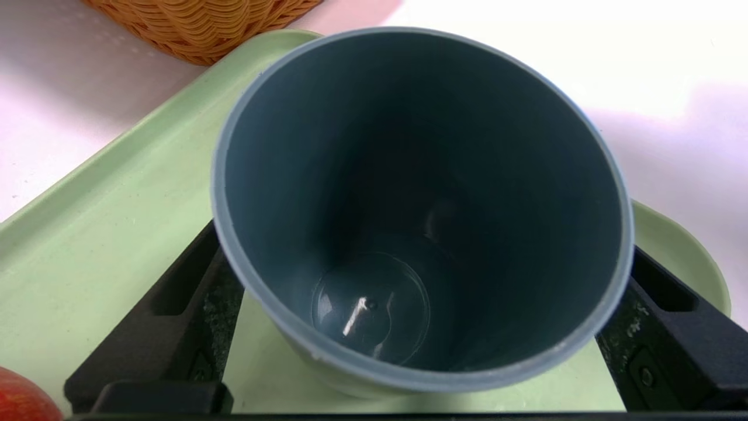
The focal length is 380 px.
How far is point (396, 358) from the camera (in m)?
0.14
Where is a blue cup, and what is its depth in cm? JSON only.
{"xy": [409, 176], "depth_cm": 12.0}
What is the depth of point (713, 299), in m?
0.17
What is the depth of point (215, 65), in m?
0.20
